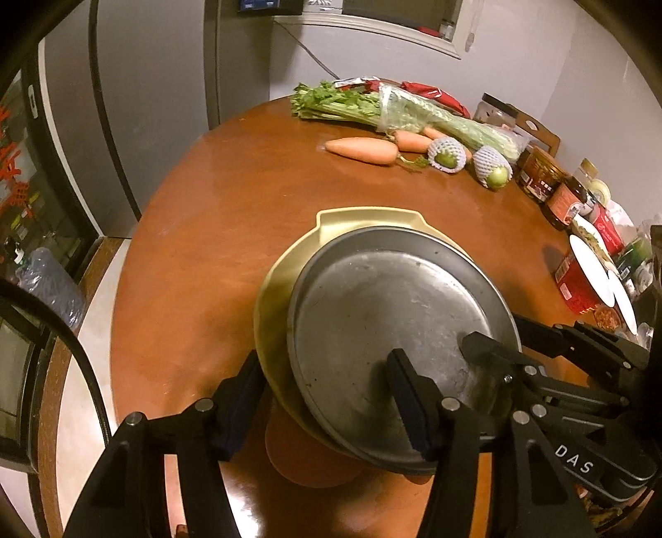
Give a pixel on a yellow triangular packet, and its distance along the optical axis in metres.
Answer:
no yellow triangular packet in view
between the spot at x=438, y=268 and the steel plate @ x=385, y=323 which is further from camera
Answer:
spot at x=438, y=268
Need depth of the cream dish @ x=286, y=290 from the camera. Use metres. Digits only.
Answer:
0.121
